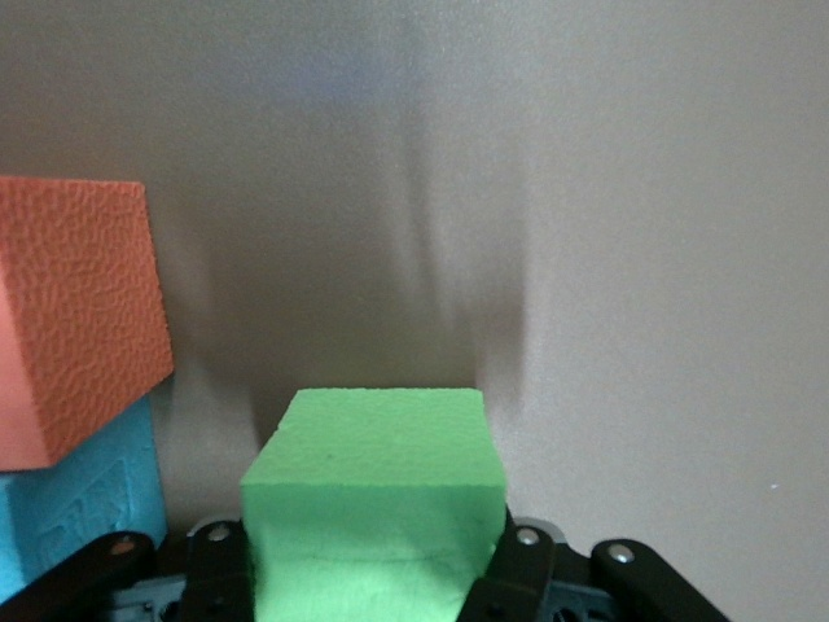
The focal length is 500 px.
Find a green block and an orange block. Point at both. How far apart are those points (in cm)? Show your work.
Green block: pixel (376, 489), depth ≈ 10.7 cm
Orange block: pixel (84, 340), depth ≈ 11.8 cm
Gap across the image ≈ 7.7 cm
Depth gap = 11.8 - 10.7 = 1.1 cm
Total distance = √(gap across the image² + depth gap²) = √(7.7² + 1.1²) = 7.8 cm
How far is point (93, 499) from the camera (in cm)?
13.4
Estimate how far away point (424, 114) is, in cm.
14.7
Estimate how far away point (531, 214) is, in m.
0.156
